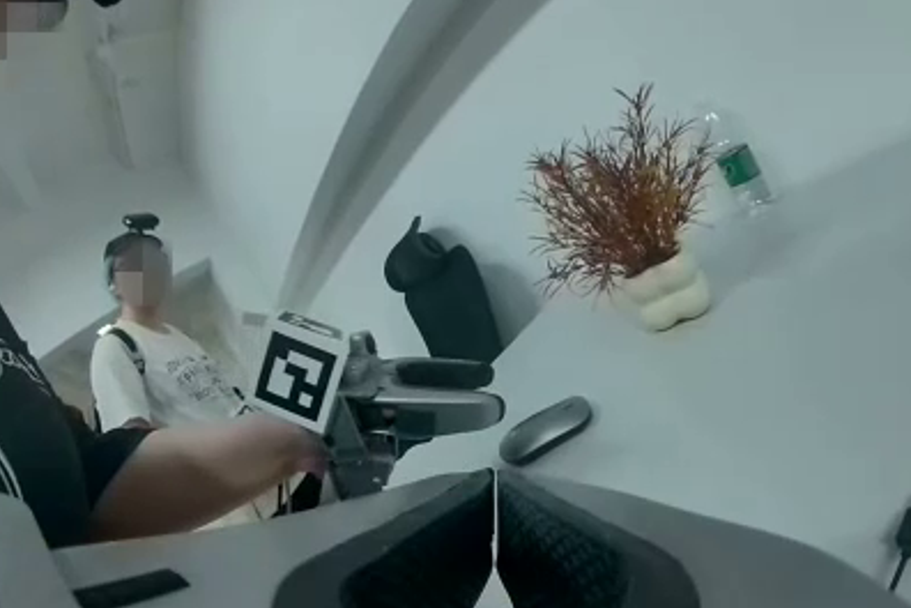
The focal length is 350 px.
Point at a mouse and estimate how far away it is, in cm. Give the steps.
Pixel: (546, 429)
Opposite edges: (499, 457), (590, 403)
Apparent span = sqrt((590 - 499)^2 + (457 - 403)^2) = 106 px
Actual span: about 11.1 cm
Distance = focal length * actual span / apparent span = 350 * 11.1 / 106 = 36.7 cm
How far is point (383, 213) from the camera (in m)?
1.236
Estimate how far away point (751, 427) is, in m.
0.211
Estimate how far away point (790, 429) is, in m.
0.185
